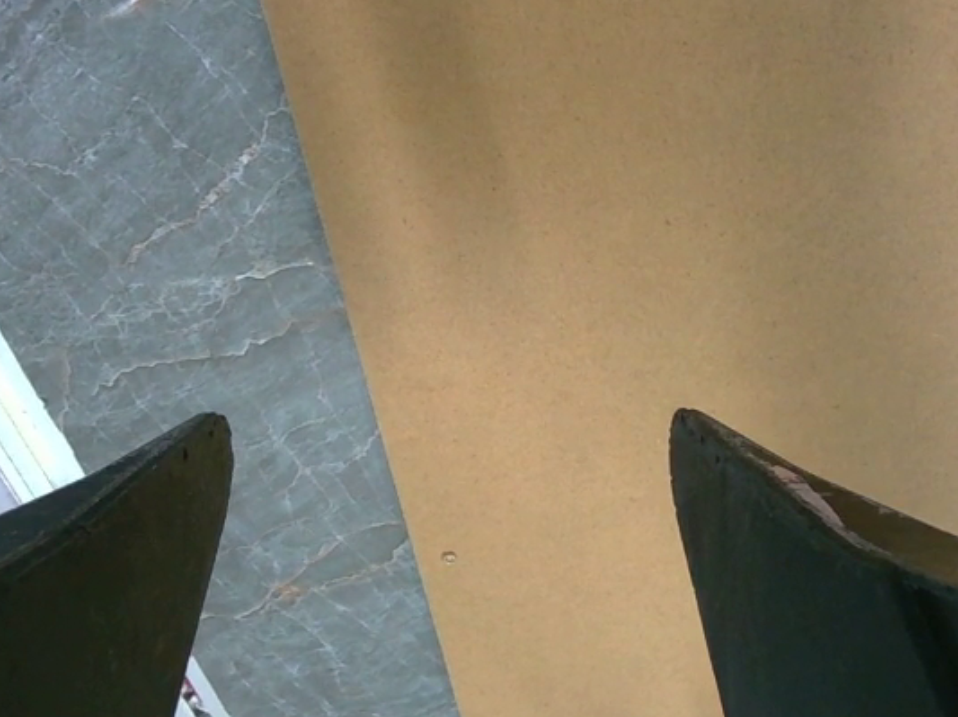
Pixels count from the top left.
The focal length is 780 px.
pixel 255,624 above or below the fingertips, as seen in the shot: below
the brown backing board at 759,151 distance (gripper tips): 11 cm
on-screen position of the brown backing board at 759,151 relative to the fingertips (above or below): above
